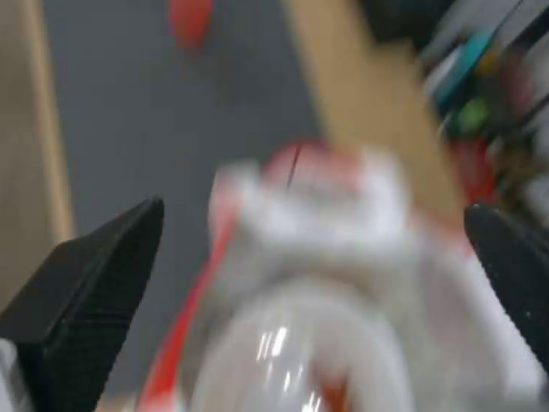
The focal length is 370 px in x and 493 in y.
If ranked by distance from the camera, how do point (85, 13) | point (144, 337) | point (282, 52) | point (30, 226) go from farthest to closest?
point (30, 226) → point (282, 52) → point (85, 13) → point (144, 337)

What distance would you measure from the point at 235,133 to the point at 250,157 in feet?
0.114

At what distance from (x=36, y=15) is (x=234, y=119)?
28.8 centimetres

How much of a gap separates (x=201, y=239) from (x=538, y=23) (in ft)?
4.059

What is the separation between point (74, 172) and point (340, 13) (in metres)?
0.518

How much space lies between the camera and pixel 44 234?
3.722 ft

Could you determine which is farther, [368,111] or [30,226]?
[30,226]

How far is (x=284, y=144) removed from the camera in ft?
1.914

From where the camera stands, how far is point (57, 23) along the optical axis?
0.511 m

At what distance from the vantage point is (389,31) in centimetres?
70.4

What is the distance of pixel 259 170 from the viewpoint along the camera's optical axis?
1.814 feet

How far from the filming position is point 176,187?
50.6cm

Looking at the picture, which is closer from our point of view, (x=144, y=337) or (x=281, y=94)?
(x=144, y=337)

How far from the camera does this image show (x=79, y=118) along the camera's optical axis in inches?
19.20

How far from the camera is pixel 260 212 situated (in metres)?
0.238

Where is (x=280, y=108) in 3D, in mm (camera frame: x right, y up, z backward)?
(10, 120, -598)

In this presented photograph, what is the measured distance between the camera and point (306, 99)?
0.623 m

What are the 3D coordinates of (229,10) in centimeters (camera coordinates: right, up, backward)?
(-7.6, 24.9, -61.8)

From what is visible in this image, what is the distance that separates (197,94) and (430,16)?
505 millimetres

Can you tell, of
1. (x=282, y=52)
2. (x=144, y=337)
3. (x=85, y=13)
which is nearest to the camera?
(x=144, y=337)

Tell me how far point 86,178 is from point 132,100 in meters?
0.105

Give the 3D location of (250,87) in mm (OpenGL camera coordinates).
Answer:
(-39, 144, -590)

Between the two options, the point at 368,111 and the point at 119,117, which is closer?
the point at 119,117
